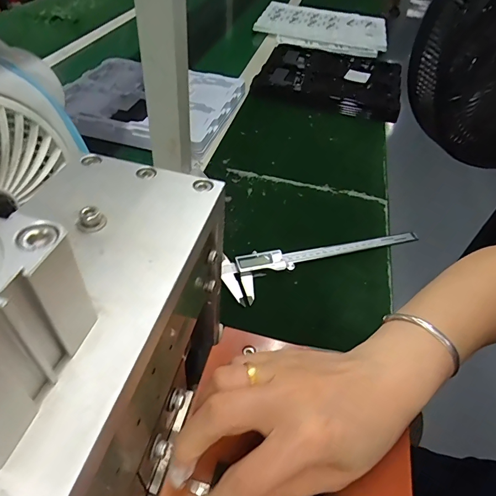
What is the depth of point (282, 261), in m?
0.481
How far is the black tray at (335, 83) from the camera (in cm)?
86.7
